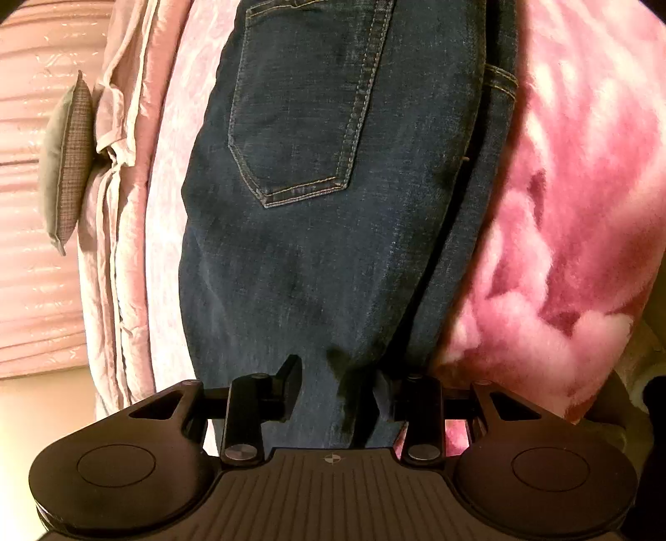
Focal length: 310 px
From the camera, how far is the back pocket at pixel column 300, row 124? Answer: 131 mm.
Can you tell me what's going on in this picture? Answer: A black two-fingered gripper is reaching toward a pair of dark blue jeans lying on pink bedding, with a pillow and pink curtains in the background.
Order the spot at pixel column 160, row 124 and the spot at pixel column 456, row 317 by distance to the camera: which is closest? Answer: The spot at pixel column 456, row 317.
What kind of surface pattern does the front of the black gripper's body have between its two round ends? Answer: Parallel ridges
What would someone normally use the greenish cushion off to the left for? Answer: It is normally used for resting or leaning on comfortably, or for decoration.
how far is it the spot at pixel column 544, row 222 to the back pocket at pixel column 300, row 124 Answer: 112 mm.
